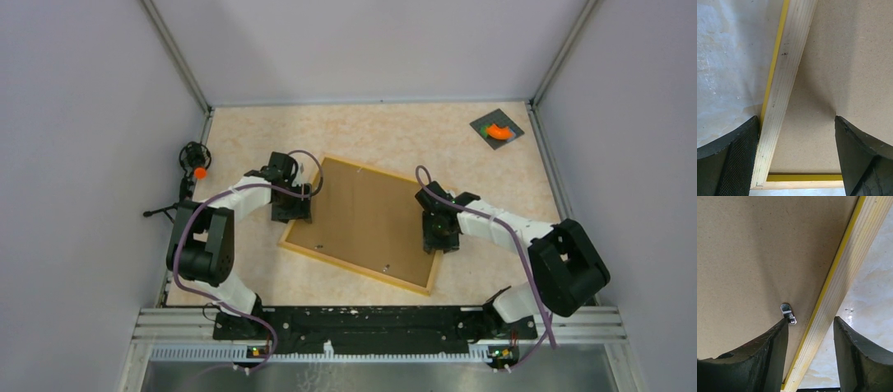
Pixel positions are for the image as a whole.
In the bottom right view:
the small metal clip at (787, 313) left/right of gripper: left
